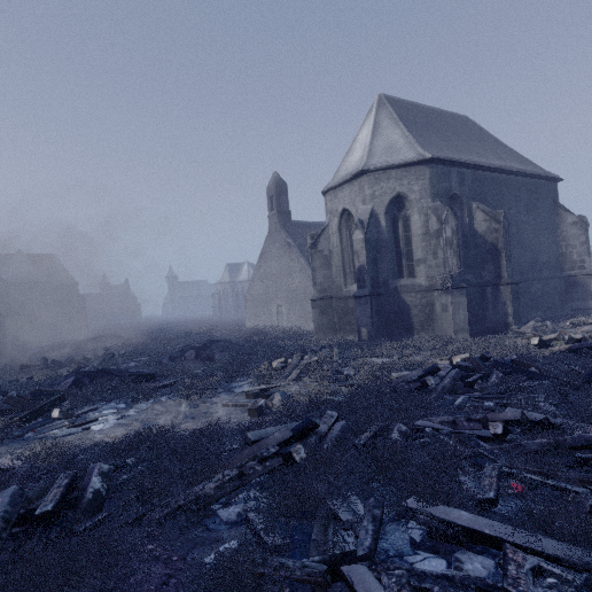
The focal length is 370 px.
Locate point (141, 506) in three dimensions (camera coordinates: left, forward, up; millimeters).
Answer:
(1739, 4066, -2365)

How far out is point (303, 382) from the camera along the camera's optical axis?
30.8 ft

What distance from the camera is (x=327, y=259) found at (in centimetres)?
1807

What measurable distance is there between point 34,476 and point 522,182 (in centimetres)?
2193

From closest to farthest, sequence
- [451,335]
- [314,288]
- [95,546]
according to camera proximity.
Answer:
[95,546] → [451,335] → [314,288]

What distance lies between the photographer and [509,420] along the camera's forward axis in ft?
17.2

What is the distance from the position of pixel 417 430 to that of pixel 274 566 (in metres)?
3.42

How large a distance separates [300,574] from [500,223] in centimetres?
1634

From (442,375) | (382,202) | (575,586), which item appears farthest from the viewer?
(382,202)

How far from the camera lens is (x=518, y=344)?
11.2 metres

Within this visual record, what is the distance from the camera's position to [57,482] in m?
4.26

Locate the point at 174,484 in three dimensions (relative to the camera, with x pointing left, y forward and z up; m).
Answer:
(1.40, 4.17, -2.17)

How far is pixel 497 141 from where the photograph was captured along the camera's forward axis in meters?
21.0

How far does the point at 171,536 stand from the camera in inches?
147

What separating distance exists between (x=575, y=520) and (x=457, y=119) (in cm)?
2204

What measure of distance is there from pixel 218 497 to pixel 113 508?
3.97ft

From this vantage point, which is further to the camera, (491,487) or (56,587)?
(491,487)

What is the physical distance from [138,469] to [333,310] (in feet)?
45.8

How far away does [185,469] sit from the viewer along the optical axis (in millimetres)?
4185

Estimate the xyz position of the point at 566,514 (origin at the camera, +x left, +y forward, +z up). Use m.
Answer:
(-2.34, 3.28, -1.89)

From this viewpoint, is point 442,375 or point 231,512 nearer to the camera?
point 231,512

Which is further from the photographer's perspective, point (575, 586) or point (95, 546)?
point (95, 546)

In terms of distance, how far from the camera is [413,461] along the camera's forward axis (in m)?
4.44
